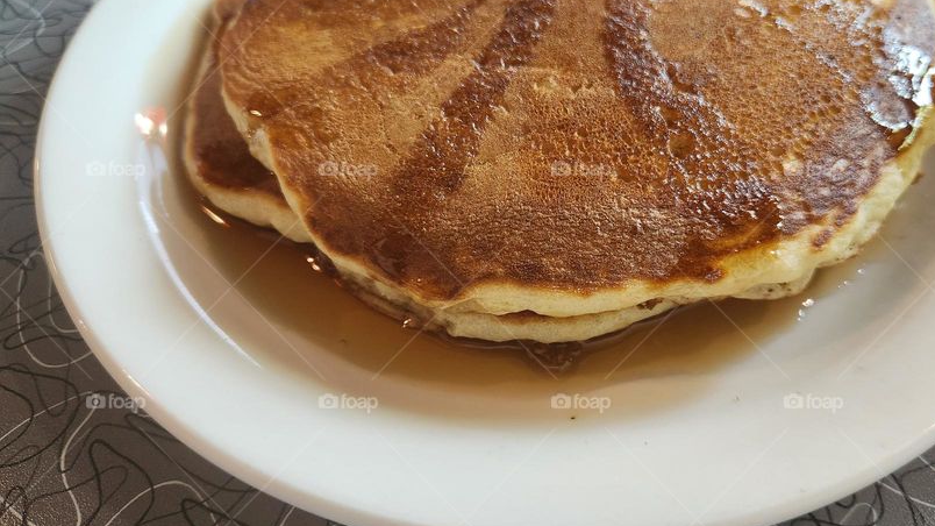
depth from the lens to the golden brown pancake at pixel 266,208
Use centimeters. approx. 22.6 cm
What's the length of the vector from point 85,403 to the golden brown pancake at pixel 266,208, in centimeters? approx. 5.8 cm
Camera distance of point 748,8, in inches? approx. 9.1 in
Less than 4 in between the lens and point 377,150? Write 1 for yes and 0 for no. 0
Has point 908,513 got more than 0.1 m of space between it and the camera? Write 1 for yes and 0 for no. 1
